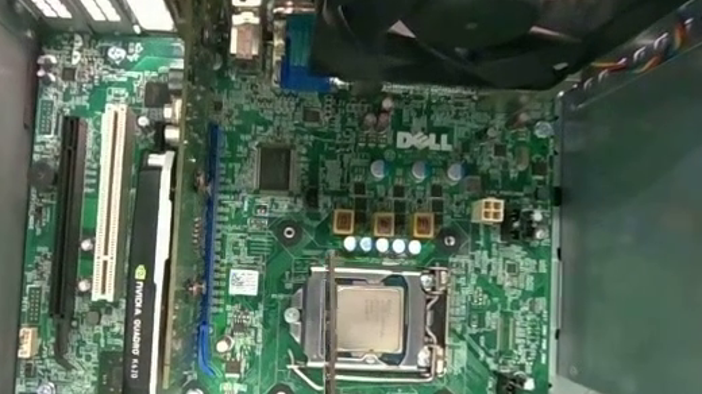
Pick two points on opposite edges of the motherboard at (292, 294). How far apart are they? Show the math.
True span ≈ 24.4 cm
Edge pixels: (24, 285), (551, 303)
Span in the image = √((551 − 24)² + (303 − 285)²) = 527 px
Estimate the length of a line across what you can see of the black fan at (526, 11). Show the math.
True span ≈ 9.5 cm
Edge pixels: (317, 1), (657, 18)
Span in the image = √((657 − 317)² + (18 − 1)²) = 340 px
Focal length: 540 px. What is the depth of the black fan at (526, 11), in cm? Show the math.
Depth = focal length × true span ÷ span in the image = 540 × 9.5 ÷ 340 = 15.1 cm
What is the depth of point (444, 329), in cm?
24.6
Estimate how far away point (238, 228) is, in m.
0.247
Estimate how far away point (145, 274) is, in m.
0.174
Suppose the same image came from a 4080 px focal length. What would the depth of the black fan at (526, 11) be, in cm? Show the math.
Depth = focal length × true span ÷ span in the image = 4080 × 9.5 ÷ 340 = 114.0 cm
